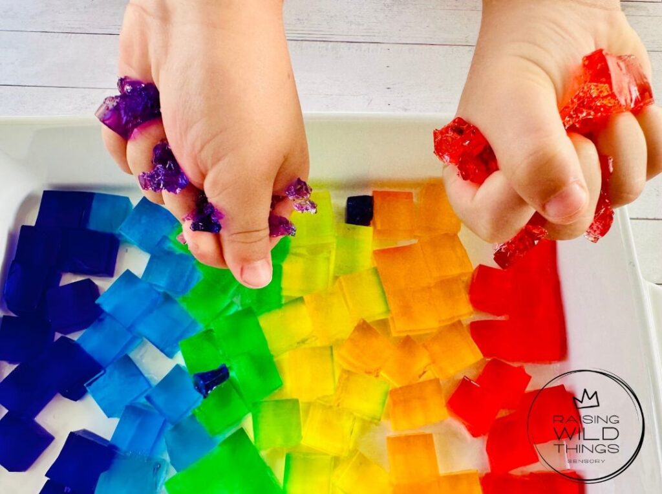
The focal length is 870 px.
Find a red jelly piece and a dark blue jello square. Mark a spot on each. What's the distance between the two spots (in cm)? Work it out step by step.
Red jelly piece: pixel (465, 150), depth: about 25.9 cm
Dark blue jello square: pixel (88, 252), depth: about 32.8 cm
Gap in the image plane: about 13.4 cm
Depth gap = 32.8 - 25.9 = 6.9 cm
Total distance = sqrt(gap in the image plane^2 + depth gap^2) = sqrt(13.4^2 + 6.9^2) = 15.1 cm
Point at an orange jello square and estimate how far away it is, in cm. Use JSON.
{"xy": [417, 405], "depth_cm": 31.2}
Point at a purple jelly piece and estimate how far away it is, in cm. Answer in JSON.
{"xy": [130, 107], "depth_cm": 26.9}
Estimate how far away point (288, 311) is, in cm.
31.9
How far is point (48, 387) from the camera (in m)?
0.32
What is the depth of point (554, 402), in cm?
31.5
